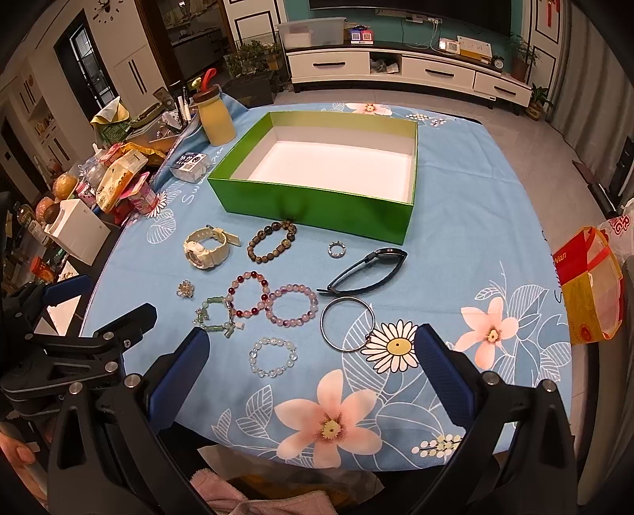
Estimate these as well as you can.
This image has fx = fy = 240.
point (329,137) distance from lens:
0.42 meters.
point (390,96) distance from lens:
1.48 meters.
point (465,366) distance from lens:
0.07 meters.
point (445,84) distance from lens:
1.32 meters.
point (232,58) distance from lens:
1.41 meters.
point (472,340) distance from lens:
0.22 meters.
